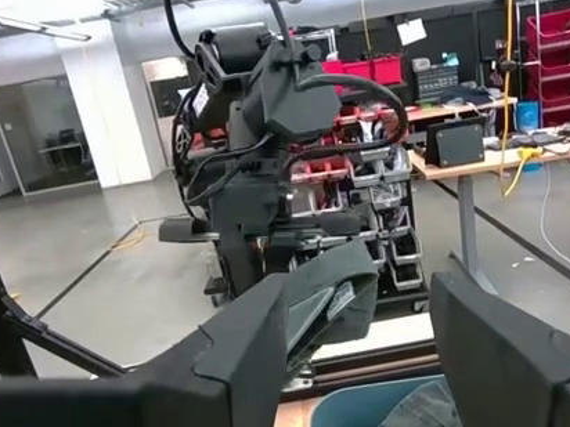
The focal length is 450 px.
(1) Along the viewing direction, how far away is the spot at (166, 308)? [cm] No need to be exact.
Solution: 308
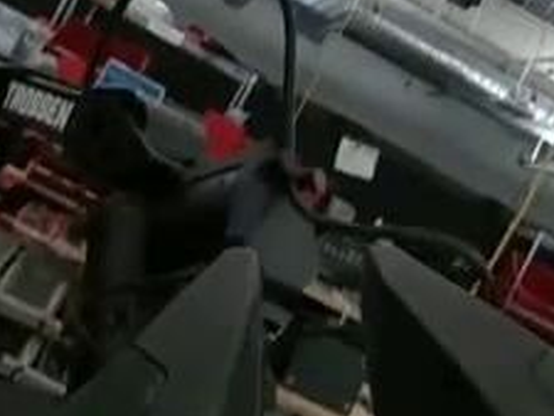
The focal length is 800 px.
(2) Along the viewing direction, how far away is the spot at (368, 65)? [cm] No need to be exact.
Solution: 539
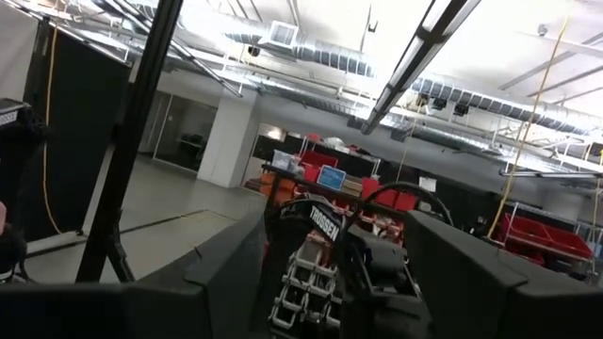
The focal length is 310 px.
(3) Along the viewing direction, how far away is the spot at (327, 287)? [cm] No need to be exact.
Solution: 223
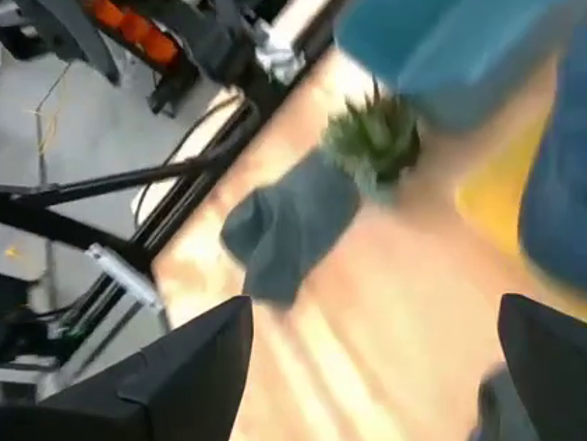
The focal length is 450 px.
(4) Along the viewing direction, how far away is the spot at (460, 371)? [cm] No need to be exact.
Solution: 41
